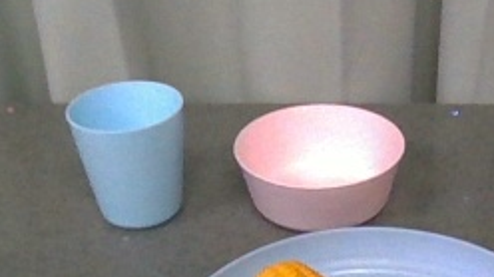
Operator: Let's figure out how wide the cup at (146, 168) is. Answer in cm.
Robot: 6.5cm
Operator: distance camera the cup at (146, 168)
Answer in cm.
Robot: 51.8cm
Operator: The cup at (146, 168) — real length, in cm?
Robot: 10.1cm
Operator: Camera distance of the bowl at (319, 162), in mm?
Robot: 601mm
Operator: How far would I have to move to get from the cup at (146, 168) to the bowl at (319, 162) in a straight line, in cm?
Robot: 14.0cm
